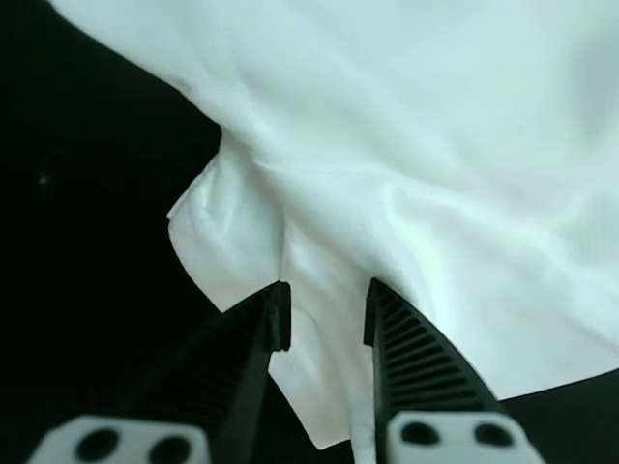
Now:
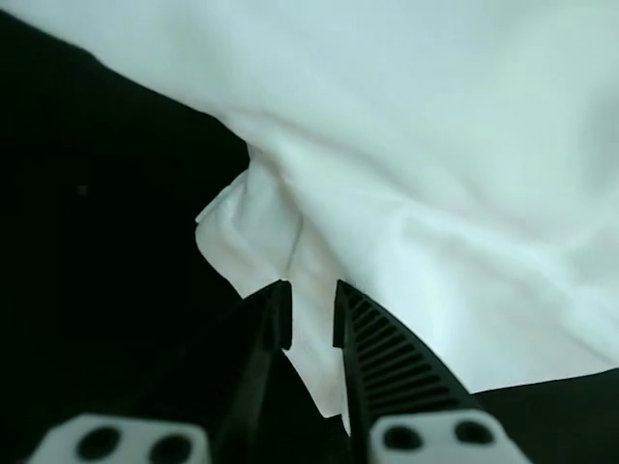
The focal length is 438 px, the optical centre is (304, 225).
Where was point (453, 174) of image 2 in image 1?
[433, 155]
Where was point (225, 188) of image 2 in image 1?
[197, 176]
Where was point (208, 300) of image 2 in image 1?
[182, 311]
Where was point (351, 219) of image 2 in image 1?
[332, 205]
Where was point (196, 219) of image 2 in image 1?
[168, 216]
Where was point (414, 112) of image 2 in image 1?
[390, 91]
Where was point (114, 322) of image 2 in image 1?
[78, 342]
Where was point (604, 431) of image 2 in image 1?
[614, 448]
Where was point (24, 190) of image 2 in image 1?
out of view
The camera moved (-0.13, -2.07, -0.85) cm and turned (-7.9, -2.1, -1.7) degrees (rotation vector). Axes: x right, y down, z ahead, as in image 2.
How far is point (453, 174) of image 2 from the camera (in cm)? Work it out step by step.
Same point in image 1: (433, 155)
Lens distortion: small
Without the rotation = (433, 155) rotated by (7.9, 2.1, 1.7) degrees = (458, 94)
Disparity in y = 94 - 174 = -80 px
Pixels from centre = 94 - 225 = -131 px
Depth = (focal length × move down - pixels from centre × move ahead) / disparity = (438 × (-2.07) - (-131) × (-0.85)) / (-80) = (-906.66 - 111.35) / (-80) = -1018.01 / (-80) = 12.7 cm
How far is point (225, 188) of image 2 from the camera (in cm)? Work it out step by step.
Same point in image 1: (197, 176)
Lens distortion: small
Without the rotation = (197, 176) rotated by (7.9, 2.1, 1.7) degrees = (214, 111)
Disparity in y = 111 - 188 = -77 px
Pixels from centre = 111 - 225 = -114 px
Depth = (focal length × move down - pixels from centre × move ahead) / disparity = (438 × (-2.07) - (-114) × (-0.85)) / (-77) = (-906.66 - 96.9) / (-77) = -1003.56 / (-77) = 13.0 cm
